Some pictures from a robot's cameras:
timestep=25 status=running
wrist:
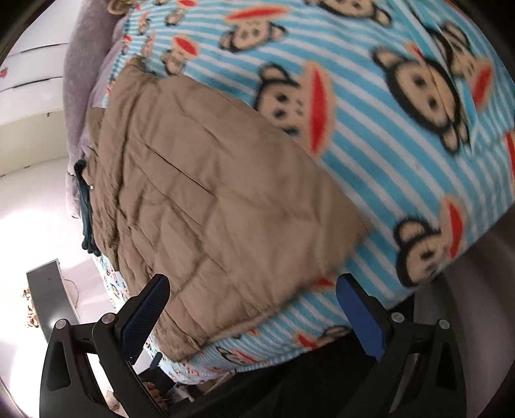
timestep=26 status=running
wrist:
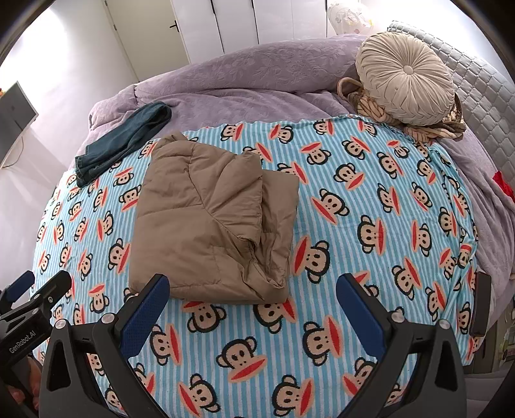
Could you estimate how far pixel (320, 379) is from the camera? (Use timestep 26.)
The distance between the lens and pixel (320, 379) is 228 millimetres.
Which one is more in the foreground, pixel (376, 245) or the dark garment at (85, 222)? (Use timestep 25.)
Between pixel (376, 245) and the dark garment at (85, 222), the lens is nearest to pixel (376, 245).
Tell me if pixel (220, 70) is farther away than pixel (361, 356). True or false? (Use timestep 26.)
true
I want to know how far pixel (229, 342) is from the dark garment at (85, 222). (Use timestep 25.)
The straight-line distance between pixel (229, 342) and the dark garment at (85, 222) is 897 millimetres.
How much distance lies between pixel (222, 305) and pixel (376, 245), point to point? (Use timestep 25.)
Pixel (376, 245) lies at a distance from pixel (222, 305) of about 144 millimetres.
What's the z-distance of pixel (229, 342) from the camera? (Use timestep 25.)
Relative to the camera, pixel (229, 342) sits at a depth of 220 millimetres.
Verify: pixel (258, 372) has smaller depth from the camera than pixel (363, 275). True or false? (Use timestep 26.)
true
